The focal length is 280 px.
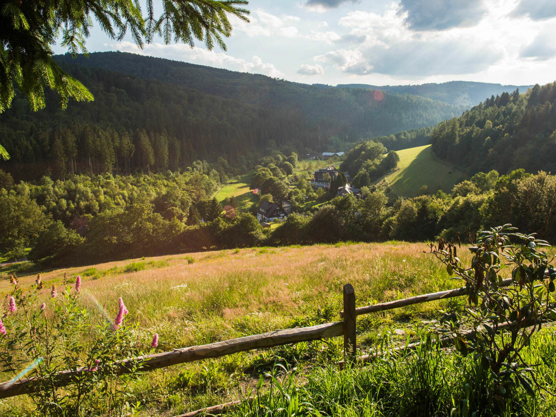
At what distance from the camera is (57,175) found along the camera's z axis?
234 feet

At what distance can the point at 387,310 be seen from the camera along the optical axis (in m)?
5.74

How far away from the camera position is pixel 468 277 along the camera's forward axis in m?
2.66

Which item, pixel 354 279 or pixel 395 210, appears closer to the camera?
pixel 354 279

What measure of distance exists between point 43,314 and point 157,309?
2.23 metres

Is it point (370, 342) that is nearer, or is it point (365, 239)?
point (370, 342)

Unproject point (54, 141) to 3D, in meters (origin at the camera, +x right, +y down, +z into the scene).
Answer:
(-56.43, -16.93, 70.62)

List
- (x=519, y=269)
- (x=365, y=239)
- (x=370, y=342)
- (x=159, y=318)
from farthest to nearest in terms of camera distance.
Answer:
(x=365, y=239), (x=159, y=318), (x=370, y=342), (x=519, y=269)

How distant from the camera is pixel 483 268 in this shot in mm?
2500

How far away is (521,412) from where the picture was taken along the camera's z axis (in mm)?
2525

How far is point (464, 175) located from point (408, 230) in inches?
1941

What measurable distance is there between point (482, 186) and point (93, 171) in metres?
94.6

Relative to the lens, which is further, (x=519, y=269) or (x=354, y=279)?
(x=354, y=279)

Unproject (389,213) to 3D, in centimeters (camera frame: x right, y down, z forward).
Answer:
(1737, 79, 4362)

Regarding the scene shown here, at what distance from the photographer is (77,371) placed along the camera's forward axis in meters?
2.95

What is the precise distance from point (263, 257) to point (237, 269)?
6314mm

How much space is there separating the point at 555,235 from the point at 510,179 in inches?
622

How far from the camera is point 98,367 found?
2.76 metres

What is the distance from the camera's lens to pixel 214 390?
3859 mm

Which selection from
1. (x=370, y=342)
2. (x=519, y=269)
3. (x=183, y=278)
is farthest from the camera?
(x=183, y=278)

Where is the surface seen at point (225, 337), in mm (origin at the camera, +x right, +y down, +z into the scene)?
(-983, 2404, 5199)

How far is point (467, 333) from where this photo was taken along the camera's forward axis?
2566mm

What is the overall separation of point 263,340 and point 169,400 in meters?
1.46
